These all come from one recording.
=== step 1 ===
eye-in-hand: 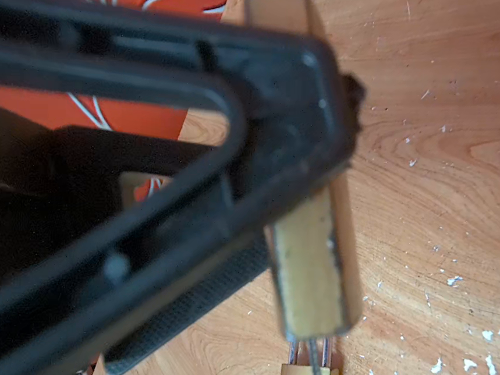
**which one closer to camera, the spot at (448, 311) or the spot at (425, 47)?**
the spot at (448, 311)

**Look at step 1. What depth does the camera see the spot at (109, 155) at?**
11.7 centimeters

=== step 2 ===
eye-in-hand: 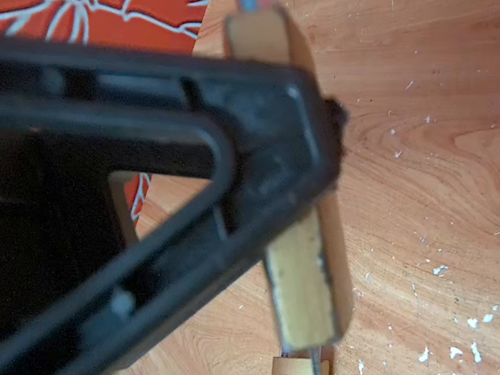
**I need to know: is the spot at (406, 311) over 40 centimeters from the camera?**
no

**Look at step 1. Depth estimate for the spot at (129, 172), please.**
11.6 centimeters

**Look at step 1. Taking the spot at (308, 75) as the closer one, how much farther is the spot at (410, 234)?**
17.9 centimeters

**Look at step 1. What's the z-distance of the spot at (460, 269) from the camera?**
19.4 centimeters

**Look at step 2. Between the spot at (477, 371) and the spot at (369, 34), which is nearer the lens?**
the spot at (477, 371)

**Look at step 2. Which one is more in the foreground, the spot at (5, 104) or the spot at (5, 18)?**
the spot at (5, 104)

